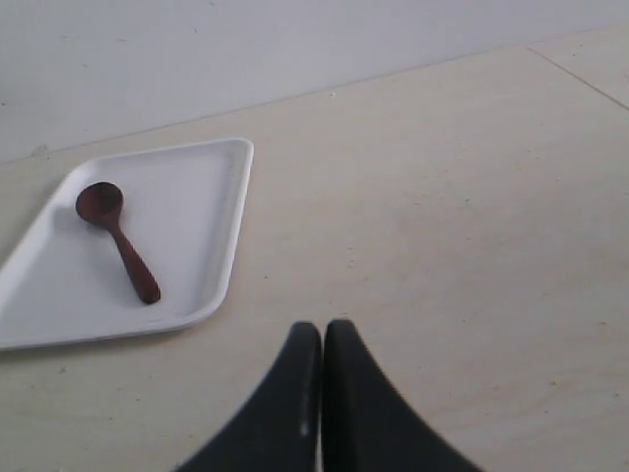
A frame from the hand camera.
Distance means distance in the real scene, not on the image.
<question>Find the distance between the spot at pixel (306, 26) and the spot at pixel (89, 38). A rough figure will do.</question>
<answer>It comes to 23cm.</answer>
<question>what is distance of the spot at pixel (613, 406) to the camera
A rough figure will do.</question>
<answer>28cm, roughly.</answer>
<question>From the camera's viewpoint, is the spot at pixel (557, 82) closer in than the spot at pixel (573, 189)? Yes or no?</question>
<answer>no</answer>
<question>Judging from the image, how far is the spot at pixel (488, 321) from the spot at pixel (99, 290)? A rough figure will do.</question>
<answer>It's about 28cm.</answer>
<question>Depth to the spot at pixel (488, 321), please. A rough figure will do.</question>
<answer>Close to 34cm.</answer>
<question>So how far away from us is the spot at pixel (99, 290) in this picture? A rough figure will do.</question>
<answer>42cm from the camera.</answer>
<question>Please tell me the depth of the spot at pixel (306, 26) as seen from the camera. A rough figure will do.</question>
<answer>Depth: 60cm.</answer>
